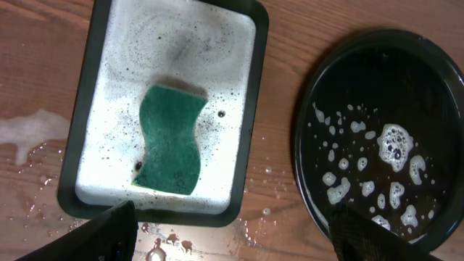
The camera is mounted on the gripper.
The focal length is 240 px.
Measured sideways from the fingers, the position of the black tray at (318, 86) is 0.121 meters right.
The forward distance from the fingertips along the approach axis to the black tray at (318, 86) is 0.257 meters.
The sponge at (170, 141) sits 0.178 meters from the gripper's fingertips.
